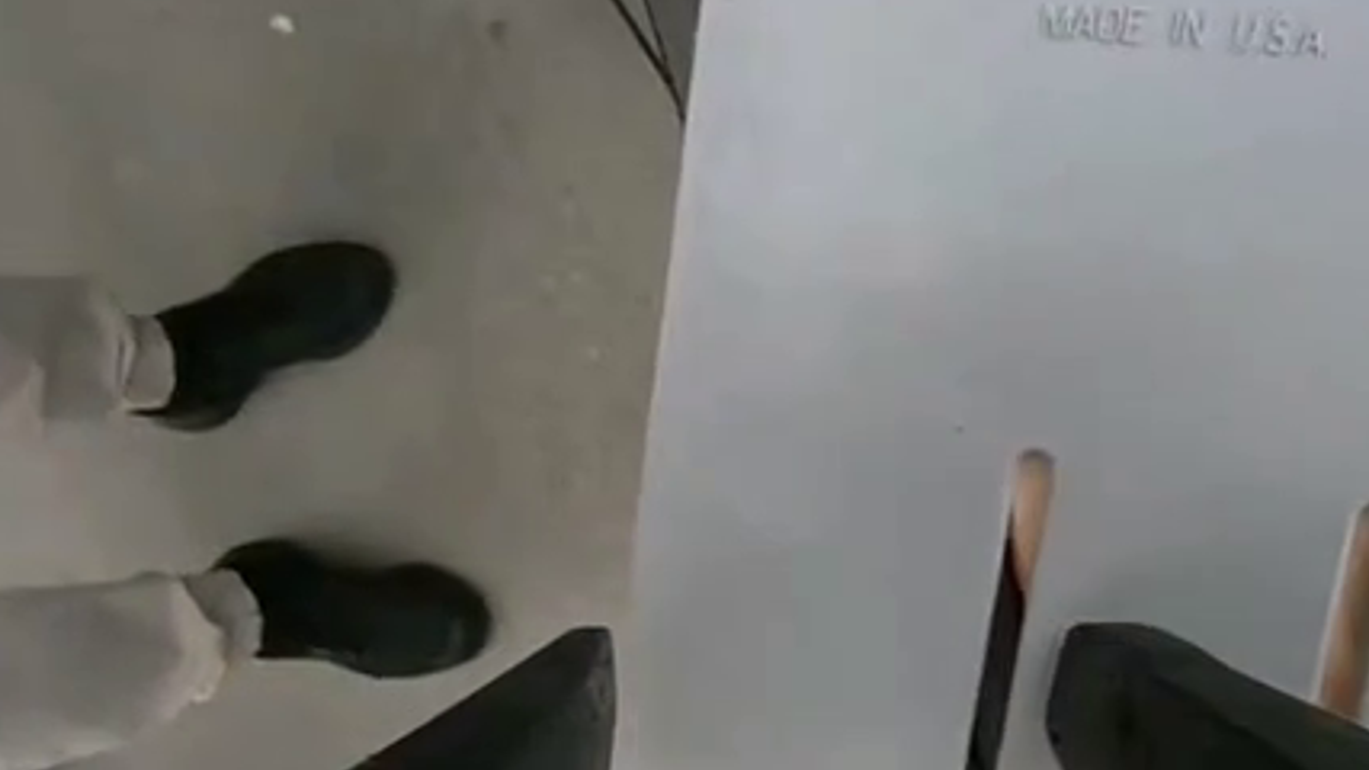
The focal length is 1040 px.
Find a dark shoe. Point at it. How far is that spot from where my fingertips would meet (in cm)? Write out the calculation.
Where the fingertips would meet: at (888, 688), depth ~ 10.9 cm
Dark shoe: at (395, 620), depth ~ 101.2 cm
Ahead = object depth - fingertip depth = 101.2 - 10.9 = 90.3 cm
Right of the fingertips ~ -39.2 cm
Down from the fingertips ~ 8.8 cm
Distance = sqrt(ahead**2 + right**2 + down**2) = sqrt(90.3**2 + (-39.2)**2 + 8.8**2) = 98.8 cm
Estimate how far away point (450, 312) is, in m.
1.024
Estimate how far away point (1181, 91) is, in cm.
10.2
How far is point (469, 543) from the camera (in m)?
1.047
